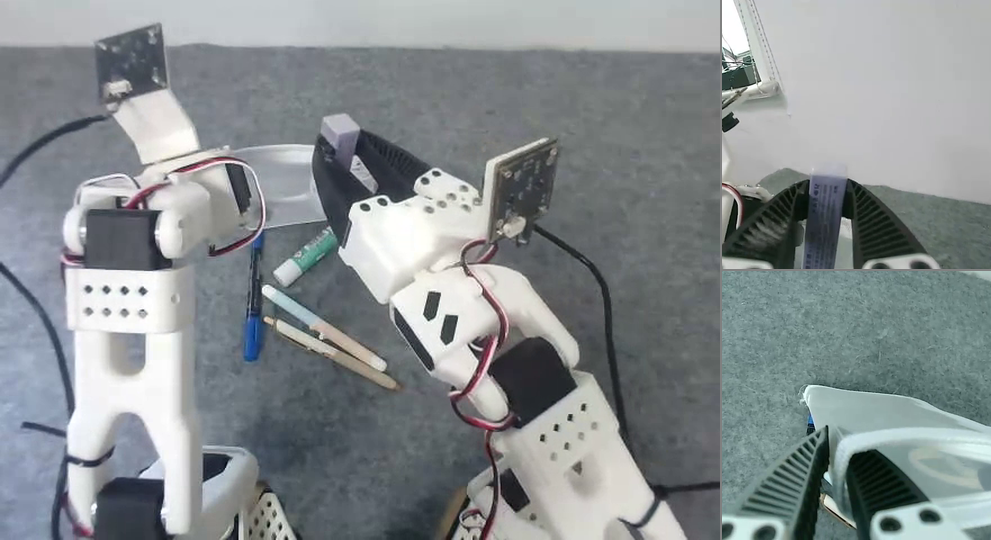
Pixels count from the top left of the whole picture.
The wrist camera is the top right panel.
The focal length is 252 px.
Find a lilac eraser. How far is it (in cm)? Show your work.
Pixel: (821, 220)
Opposite edges: (807, 215), (841, 218)
Span in pixels = sqrt((841 - 807)**2 + (218 - 215)**2) = 34 px
Actual span ~ 1.6 cm
Depth = focal length * actual span / span in pixels = 252 * 1.6 / 34 = 11.9 cm
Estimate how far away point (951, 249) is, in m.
0.40
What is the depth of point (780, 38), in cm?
60.8
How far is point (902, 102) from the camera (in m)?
0.52
